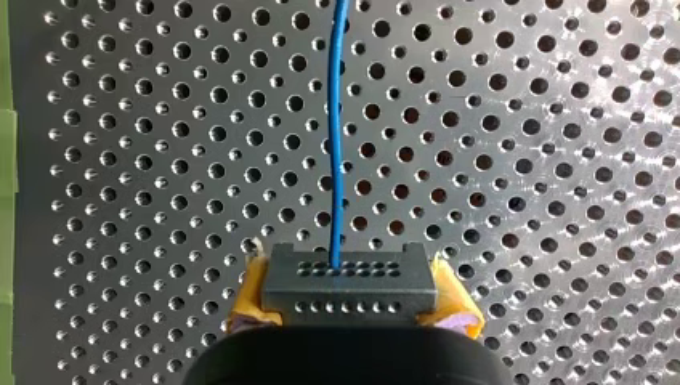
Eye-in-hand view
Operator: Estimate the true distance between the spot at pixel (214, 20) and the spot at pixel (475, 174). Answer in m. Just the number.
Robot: 0.155
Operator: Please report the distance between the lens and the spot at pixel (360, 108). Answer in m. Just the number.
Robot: 0.249
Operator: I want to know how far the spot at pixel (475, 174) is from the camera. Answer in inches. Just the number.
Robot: 9.9
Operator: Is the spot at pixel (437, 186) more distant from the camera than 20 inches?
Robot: no
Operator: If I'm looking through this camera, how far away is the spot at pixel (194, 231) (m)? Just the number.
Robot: 0.271
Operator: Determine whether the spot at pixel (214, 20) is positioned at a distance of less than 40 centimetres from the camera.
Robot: yes
